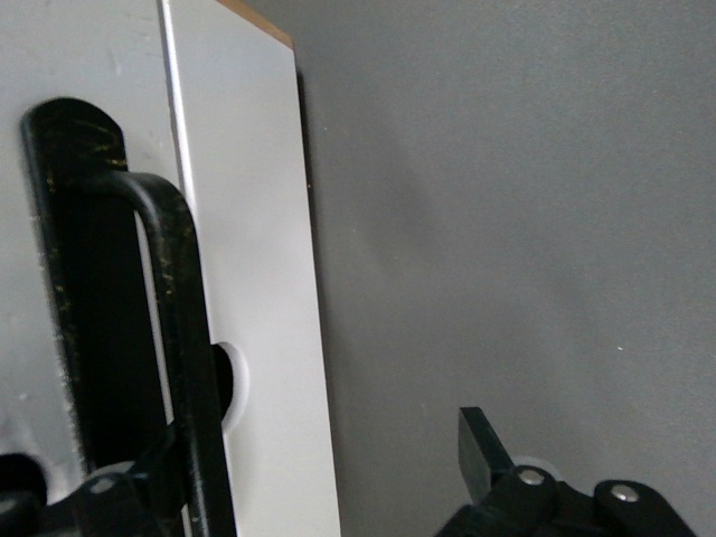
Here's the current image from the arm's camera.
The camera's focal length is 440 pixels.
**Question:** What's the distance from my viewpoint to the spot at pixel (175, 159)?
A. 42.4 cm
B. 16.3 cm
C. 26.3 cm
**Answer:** B. 16.3 cm

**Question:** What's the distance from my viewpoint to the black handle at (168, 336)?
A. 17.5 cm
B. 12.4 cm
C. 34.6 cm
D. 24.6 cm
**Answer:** B. 12.4 cm

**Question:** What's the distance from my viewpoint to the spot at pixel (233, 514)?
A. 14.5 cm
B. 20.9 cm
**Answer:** A. 14.5 cm

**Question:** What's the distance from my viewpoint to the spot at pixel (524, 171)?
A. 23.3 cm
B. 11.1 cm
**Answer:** A. 23.3 cm

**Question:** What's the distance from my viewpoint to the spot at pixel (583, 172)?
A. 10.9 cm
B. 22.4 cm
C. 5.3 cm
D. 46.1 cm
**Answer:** B. 22.4 cm

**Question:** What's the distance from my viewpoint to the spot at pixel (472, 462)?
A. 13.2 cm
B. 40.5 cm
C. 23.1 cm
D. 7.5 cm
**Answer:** A. 13.2 cm

